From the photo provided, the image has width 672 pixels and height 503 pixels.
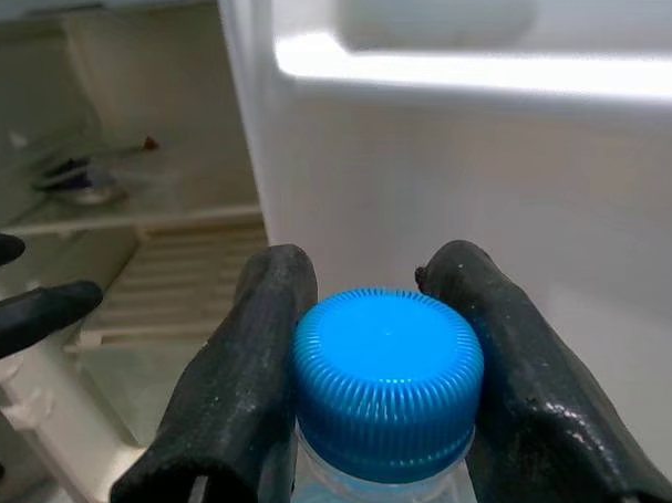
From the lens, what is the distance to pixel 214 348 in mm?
64

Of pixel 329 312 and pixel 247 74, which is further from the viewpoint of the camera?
pixel 247 74

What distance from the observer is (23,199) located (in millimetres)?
530

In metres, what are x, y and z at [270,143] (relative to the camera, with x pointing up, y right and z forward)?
(0.051, -0.031, 0.212)

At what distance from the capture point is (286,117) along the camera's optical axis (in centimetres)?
20.4

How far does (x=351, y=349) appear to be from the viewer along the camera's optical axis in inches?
2.61

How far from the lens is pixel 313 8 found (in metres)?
0.178

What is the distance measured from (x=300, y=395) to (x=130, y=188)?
1.674 ft

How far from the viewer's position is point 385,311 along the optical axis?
74 mm

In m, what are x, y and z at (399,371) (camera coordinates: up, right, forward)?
(-0.017, 0.009, 0.062)

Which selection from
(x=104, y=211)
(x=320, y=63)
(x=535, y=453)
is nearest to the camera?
(x=535, y=453)

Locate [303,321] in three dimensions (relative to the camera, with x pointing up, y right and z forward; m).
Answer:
(-0.011, -0.005, 0.074)

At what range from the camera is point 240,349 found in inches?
2.46

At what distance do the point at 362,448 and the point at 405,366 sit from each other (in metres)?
0.012

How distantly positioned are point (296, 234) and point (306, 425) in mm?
177

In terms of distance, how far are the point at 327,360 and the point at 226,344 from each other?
0.57 inches

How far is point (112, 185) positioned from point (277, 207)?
1.250 ft

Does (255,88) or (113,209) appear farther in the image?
(113,209)

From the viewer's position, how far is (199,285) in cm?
63.6

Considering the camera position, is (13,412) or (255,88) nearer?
(255,88)

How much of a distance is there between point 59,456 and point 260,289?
0.652m

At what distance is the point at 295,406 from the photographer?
0.066 m

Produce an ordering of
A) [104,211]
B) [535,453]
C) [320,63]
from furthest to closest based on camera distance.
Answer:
[104,211] > [320,63] > [535,453]
